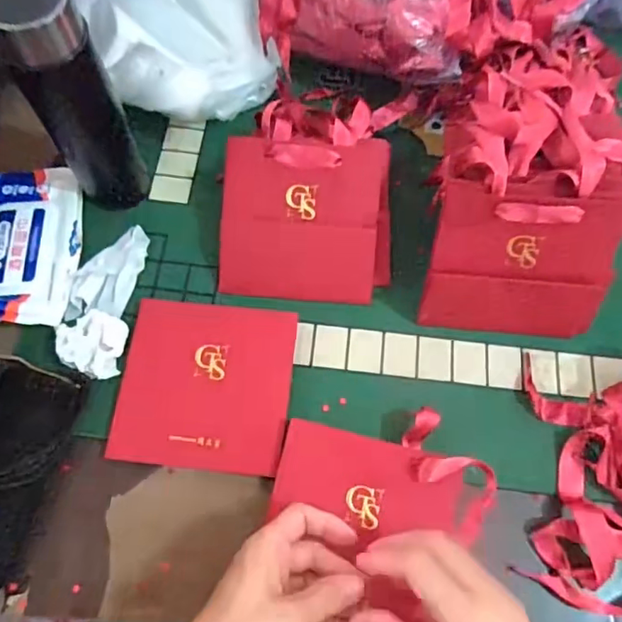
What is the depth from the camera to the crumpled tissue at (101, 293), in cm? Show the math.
Edge pixels: (135, 225), (99, 380)
True size across the line of sight: about 14.1 cm
Size in the image = sqrt((135 - 99)^2 + (380 - 225)^2) = 159 px
Focal length: about 540 px
Distance from the camera = focal length * true size / size in the image = 540 * 14.1 / 159 = 47.9 cm
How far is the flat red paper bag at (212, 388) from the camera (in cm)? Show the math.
Edge pixels: (120, 383), (289, 403)
True size across the line of sight: about 14.4 cm
Size in the image = sqrt((289 - 120)^2 + (403 - 383)^2) = 170 px
Distance from the camera = focal length * true size / size in the image = 540 * 14.4 / 170 = 45.7 cm
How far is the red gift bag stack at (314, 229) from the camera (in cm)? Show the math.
Edge pixels: (219, 223), (390, 223)
True size across the line of sight: about 15.7 cm
Size in the image = 390 - 219 = 171 px
Distance from the camera = focal length * true size / size in the image = 540 * 15.7 / 171 = 49.6 cm
